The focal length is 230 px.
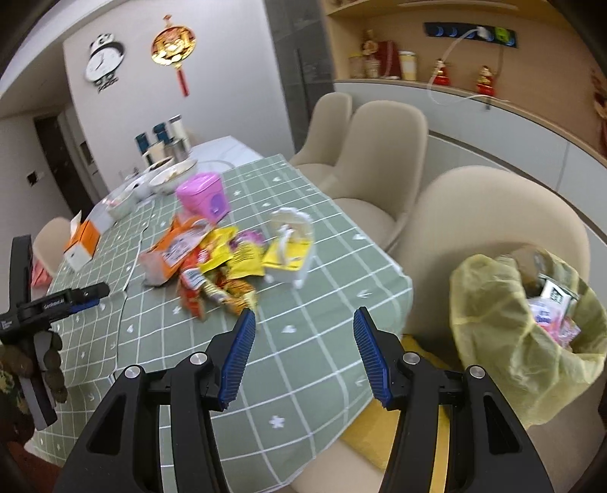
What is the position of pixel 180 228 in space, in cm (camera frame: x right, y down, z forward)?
(-22.7, -4.8, 38.6)

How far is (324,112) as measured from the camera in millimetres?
1155

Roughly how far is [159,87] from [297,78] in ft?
3.728

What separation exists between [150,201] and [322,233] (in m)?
0.573

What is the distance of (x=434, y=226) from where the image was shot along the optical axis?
30.9 cm

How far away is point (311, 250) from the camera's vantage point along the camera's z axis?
12.97 inches

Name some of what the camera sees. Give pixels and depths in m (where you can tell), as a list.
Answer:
- bin bag (524, 334)
- chair (493, 212): 0.261 m

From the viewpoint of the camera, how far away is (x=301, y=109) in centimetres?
162.9

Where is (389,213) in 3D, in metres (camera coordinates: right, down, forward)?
(0.360, -0.176, 0.944)

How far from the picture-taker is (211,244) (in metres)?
0.350

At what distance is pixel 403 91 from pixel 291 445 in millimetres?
1142

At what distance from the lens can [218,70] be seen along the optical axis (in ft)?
4.611

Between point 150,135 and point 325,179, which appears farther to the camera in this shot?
point 150,135

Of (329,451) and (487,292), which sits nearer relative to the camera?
(487,292)

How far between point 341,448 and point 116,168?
234.2cm

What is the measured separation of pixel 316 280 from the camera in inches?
12.10

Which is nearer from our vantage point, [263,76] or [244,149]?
[244,149]

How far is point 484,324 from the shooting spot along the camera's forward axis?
21.7 cm
